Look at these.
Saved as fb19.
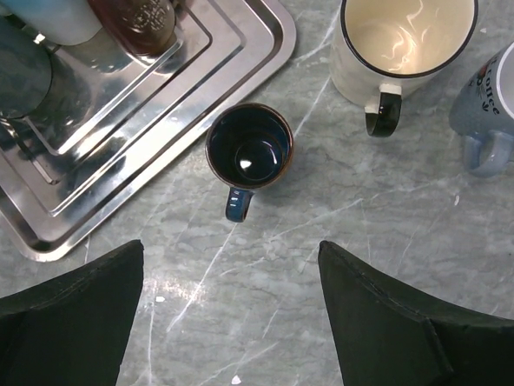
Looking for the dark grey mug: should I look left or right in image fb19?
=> right
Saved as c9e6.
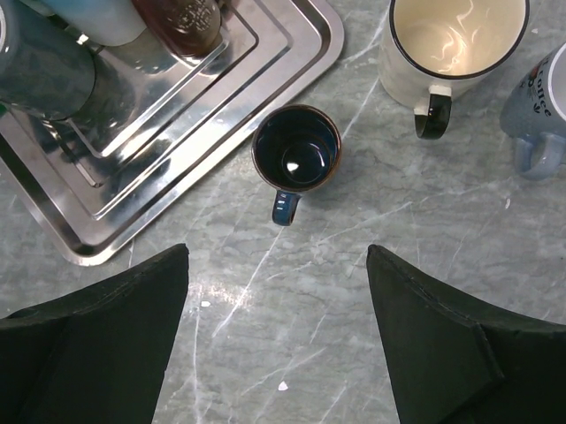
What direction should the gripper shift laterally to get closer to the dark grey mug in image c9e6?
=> right
